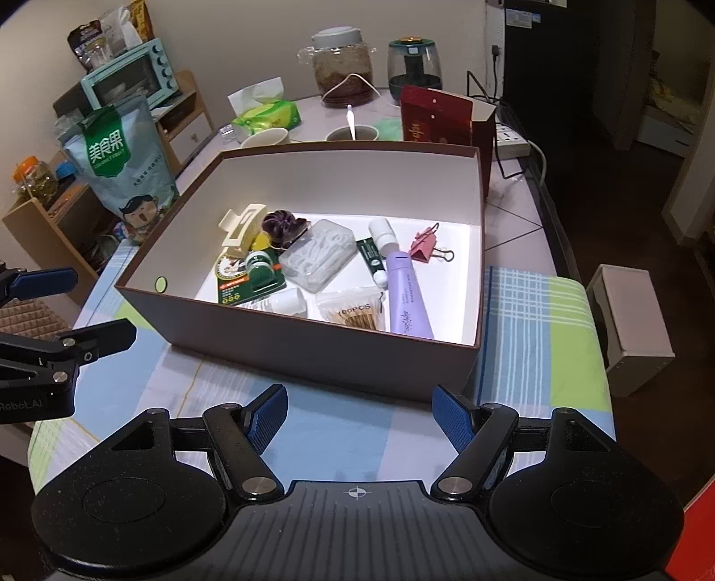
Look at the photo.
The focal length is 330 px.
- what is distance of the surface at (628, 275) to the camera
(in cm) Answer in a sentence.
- The estimated depth of the surface at (628, 275) from the camera is 79.7 centimeters.
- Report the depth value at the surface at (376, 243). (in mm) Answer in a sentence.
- The surface at (376, 243) appears at a camera distance of 390 millimeters.
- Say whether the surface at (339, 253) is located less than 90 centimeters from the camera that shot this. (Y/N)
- Y.
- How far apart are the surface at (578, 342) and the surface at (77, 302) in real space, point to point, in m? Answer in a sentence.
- The surface at (578, 342) and the surface at (77, 302) are 1.542 meters apart.
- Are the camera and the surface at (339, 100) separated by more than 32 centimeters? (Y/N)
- Y.
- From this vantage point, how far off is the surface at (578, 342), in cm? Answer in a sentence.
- From where the picture was taken, the surface at (578, 342) is about 29.9 centimeters away.
